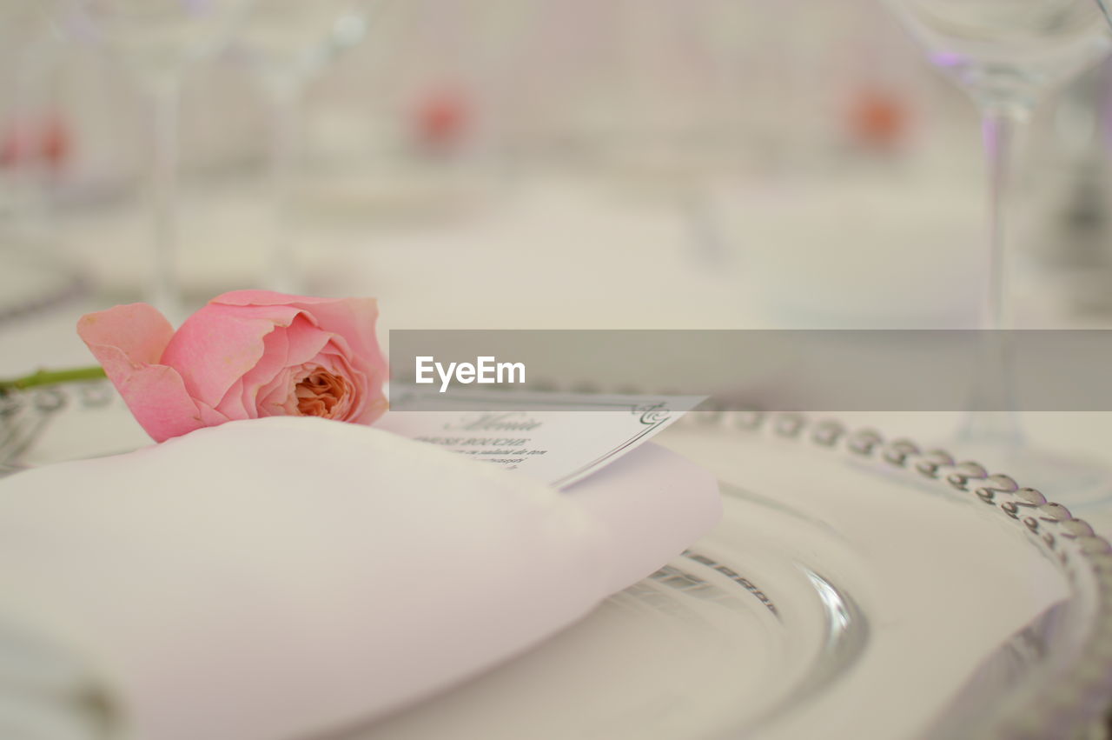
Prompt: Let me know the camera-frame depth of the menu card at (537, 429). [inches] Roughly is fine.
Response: 14 inches.

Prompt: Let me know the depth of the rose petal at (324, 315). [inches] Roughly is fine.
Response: 14 inches.

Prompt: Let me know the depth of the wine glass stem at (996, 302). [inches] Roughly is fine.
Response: 19 inches.

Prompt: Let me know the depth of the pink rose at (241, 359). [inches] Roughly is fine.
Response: 14 inches.

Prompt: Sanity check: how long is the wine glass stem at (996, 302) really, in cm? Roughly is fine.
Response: 10 centimeters.

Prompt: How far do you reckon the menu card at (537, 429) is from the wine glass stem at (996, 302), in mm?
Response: 187 millimeters.

